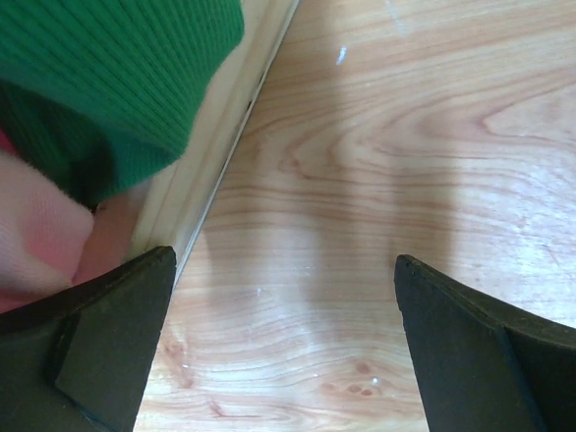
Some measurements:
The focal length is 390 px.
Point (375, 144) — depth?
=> I'd estimate 14.9 centimetres.
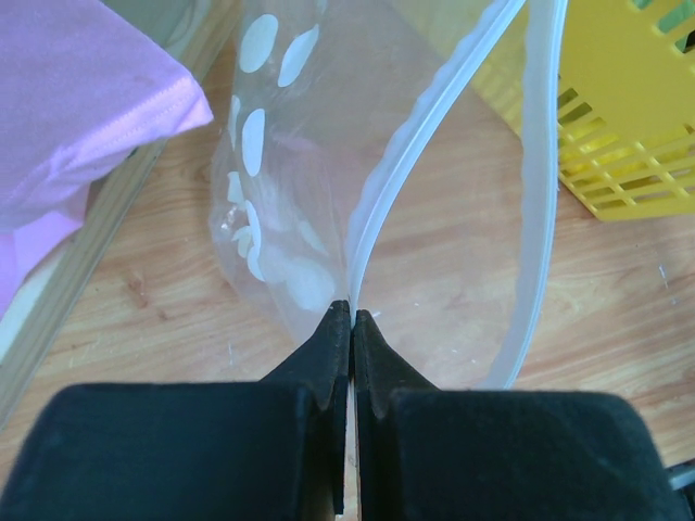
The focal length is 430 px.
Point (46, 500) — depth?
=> I'd estimate 2.9 centimetres.
